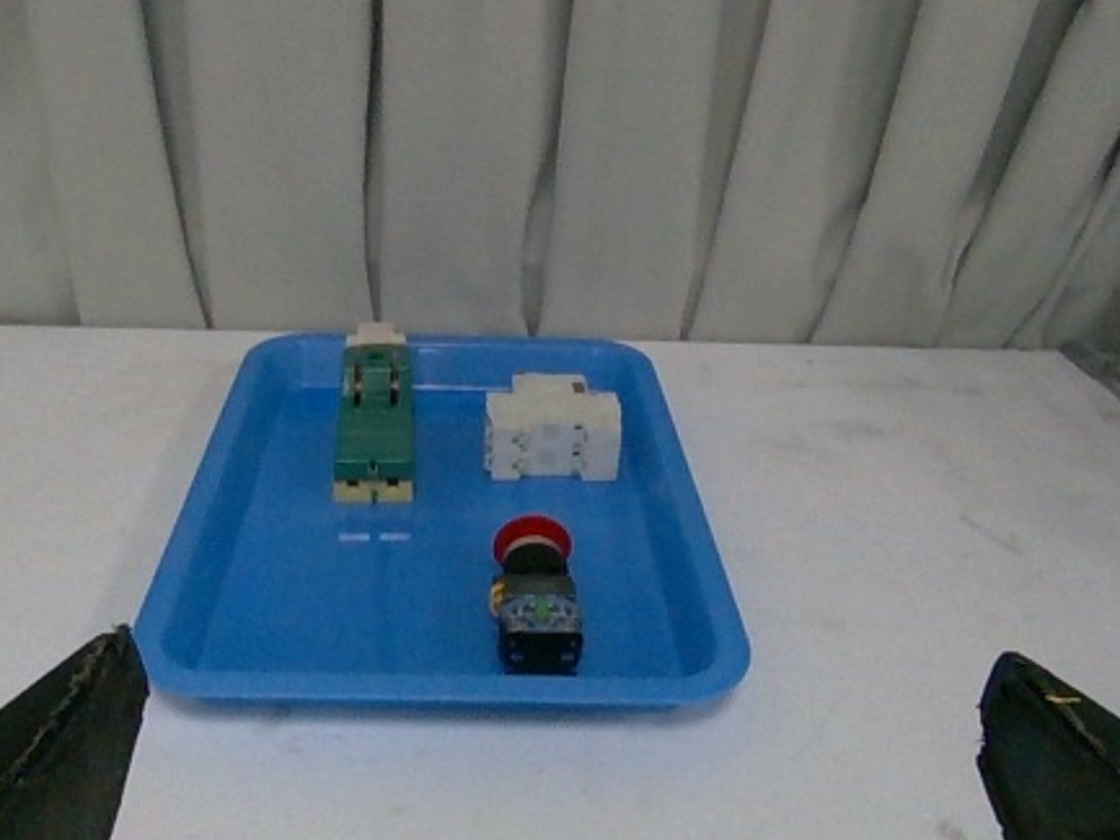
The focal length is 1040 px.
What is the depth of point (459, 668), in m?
0.465
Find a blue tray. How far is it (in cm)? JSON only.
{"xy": [293, 593], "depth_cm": 50.8}
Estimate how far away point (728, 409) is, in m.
0.671
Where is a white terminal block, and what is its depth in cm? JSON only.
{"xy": [552, 425], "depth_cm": 57.9}
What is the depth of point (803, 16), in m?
0.613
